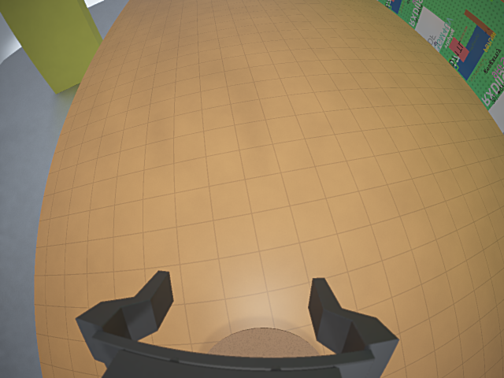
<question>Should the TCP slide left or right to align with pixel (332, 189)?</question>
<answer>right</answer>
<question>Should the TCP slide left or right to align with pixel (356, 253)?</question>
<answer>right</answer>
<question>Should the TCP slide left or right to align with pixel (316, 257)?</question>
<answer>right</answer>
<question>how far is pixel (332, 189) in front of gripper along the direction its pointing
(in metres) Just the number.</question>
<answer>0.097</answer>
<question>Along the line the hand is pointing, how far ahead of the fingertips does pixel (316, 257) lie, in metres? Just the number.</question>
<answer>0.061</answer>
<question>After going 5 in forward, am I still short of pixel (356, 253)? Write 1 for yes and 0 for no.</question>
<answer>0</answer>
